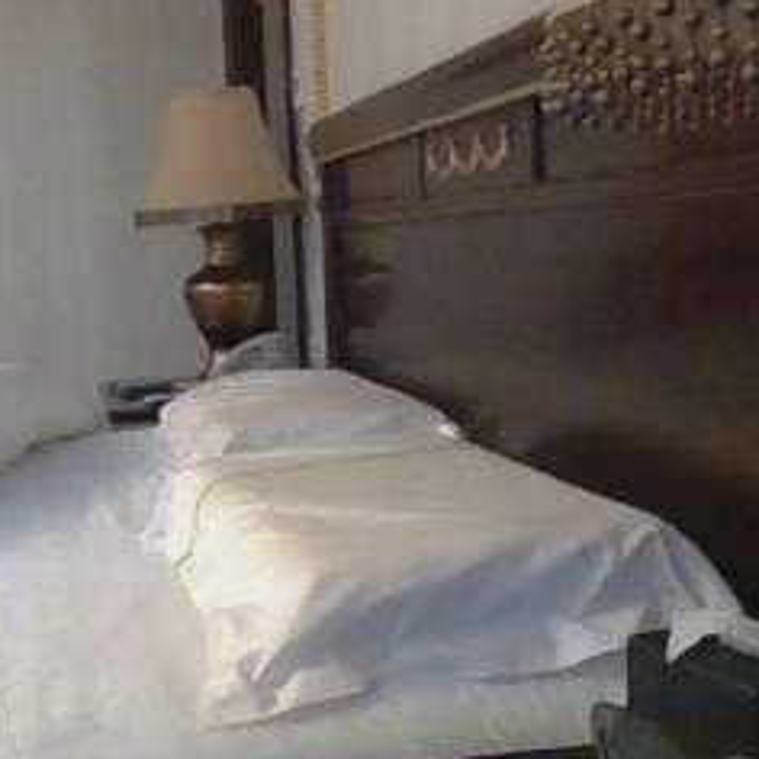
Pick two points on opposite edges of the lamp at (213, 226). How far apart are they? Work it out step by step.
True size ~ 55.8 cm
Edges: (190, 312), (250, 92)
Size in pixels = sqrt((250 - 190)**2 + (312 - 92)**2) = 228 px
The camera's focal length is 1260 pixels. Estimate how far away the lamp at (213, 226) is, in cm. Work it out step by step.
Depth = focal length * true size / size in pixels = 1260 * 55.8 / 228 = 308.4 cm
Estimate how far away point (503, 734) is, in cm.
95.8
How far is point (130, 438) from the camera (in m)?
2.531
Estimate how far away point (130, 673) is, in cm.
111.9
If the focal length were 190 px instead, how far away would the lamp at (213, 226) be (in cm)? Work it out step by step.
Depth = focal length * true size / size in pixels = 190 * 55.8 / 228 = 46.5 cm
